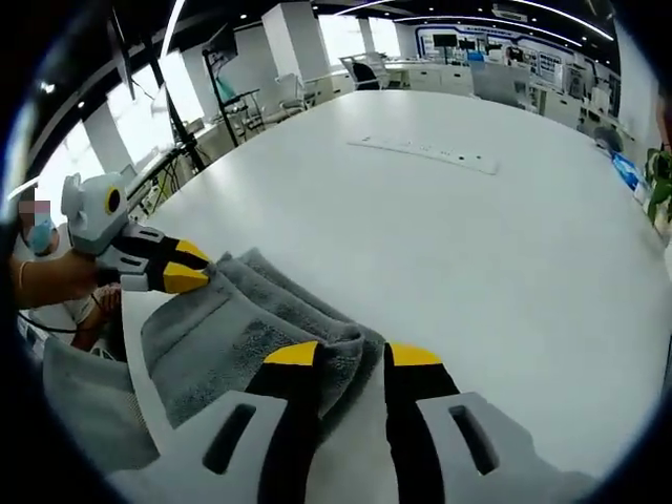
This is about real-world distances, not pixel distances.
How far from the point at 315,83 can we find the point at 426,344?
4.116 metres

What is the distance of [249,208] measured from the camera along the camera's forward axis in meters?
0.335

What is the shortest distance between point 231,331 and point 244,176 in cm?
38.6

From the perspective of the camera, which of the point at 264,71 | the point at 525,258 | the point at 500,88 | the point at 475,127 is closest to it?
the point at 525,258

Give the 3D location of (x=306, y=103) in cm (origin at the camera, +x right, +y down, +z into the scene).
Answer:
(-61.2, -213.3, 278.7)

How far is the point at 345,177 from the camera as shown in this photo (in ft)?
1.081

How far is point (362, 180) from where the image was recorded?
316 millimetres

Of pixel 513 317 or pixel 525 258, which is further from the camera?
pixel 525 258

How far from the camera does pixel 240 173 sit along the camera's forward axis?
45.6cm

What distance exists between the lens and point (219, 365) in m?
0.130

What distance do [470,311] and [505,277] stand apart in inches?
2.04

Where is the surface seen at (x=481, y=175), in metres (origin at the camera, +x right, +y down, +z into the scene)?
(0.197, -0.103, 0.272)

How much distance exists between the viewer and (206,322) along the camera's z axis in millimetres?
157

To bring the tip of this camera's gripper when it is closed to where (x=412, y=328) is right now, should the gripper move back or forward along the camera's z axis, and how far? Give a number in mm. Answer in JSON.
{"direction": "forward", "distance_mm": 34}

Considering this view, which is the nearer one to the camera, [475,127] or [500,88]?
[475,127]

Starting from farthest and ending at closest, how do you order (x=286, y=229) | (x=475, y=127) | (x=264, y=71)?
(x=264, y=71), (x=475, y=127), (x=286, y=229)

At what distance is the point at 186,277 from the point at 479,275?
0.897ft

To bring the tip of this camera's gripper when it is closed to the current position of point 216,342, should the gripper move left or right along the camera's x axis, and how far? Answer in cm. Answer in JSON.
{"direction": "left", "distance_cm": 11.6}

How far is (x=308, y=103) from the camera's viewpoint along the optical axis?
10.132 ft

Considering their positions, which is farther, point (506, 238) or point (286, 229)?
point (286, 229)

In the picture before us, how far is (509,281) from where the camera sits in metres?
0.163

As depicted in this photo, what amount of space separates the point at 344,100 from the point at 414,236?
0.833m

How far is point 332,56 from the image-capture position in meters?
3.656

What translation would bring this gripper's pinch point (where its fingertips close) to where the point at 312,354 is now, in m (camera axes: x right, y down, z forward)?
(-0.027, -0.006, -0.037)

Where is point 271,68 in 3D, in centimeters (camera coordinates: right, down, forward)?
(-156.9, -368.0, 331.0)

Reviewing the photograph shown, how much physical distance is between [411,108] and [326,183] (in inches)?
17.24

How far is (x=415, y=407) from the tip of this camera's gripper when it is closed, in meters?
0.074
